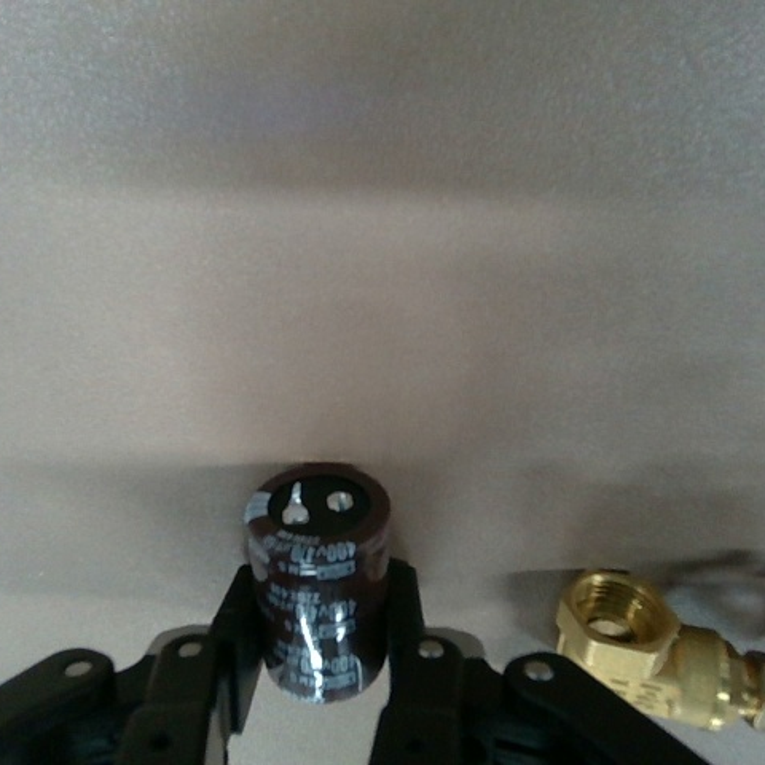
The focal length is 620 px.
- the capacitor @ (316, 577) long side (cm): 5.2
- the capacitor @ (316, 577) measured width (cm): 2.8
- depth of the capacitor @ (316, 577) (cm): 12.1
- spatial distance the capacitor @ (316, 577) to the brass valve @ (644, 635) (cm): 7.9
